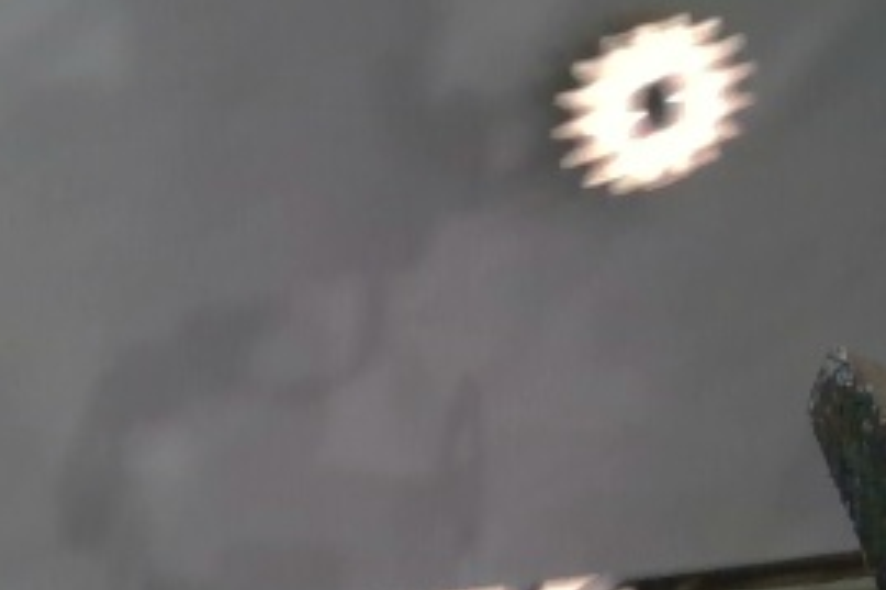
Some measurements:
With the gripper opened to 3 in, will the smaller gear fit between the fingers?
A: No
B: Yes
B

